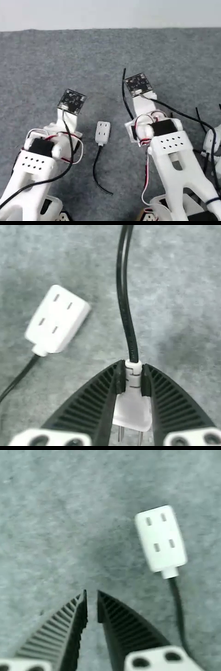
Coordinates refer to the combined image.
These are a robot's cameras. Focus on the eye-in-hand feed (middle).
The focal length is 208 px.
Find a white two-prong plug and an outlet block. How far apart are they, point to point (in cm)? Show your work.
White two-prong plug: at (132, 405), depth ≈ 13.7 cm
Outlet block: at (56, 323), depth ≈ 17.2 cm
Difference in the image plane ≈ 8.4 cm
Depth difference = 17.2 − 13.7 = 3.5 cm
Straight-line distance = √(difference in the image plane² + depth difference²) = √(8.4² + 3.5²) = 9.1 cm
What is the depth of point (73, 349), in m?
0.19
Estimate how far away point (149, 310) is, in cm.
19.2
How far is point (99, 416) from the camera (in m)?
0.09
